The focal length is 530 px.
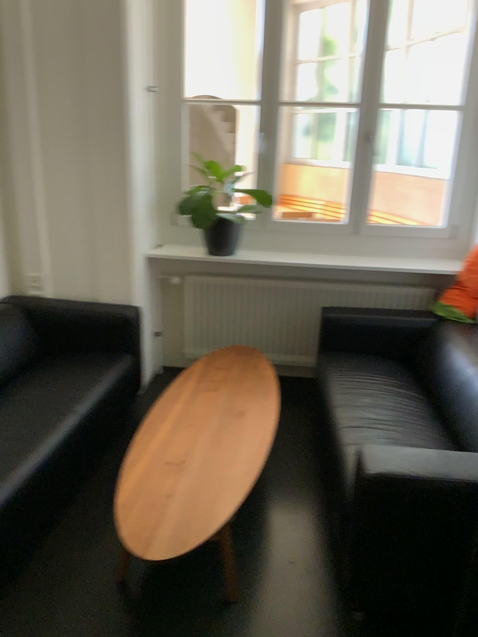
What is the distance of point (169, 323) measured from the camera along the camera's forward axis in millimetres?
3705

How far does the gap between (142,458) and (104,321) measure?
1.14 metres

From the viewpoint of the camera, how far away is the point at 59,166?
3.08m

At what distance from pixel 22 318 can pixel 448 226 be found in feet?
8.71

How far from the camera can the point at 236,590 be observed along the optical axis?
1.97m

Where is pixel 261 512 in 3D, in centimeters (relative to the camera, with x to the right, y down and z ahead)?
(11, 91, 239)

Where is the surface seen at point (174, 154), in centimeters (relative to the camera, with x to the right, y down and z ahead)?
(-44, -108, 365)

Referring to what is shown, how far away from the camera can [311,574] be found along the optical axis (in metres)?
2.06

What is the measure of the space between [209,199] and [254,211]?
0.31m

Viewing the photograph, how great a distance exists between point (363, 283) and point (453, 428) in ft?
4.27

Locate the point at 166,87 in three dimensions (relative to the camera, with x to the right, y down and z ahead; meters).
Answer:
(-0.47, -1.47, 3.48)

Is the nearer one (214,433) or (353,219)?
(214,433)

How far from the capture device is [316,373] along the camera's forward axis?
119 inches

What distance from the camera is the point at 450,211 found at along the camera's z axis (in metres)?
3.41

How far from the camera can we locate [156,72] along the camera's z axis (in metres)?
3.42

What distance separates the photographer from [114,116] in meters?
2.94

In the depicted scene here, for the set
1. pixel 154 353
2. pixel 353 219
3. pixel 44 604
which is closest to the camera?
pixel 44 604

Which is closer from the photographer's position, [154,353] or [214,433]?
[214,433]

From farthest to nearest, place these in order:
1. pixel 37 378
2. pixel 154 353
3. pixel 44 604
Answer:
1. pixel 154 353
2. pixel 37 378
3. pixel 44 604

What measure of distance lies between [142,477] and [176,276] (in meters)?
1.82

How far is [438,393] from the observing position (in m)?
2.56

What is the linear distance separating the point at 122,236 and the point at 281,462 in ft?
5.18

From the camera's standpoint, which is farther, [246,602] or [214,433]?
[214,433]
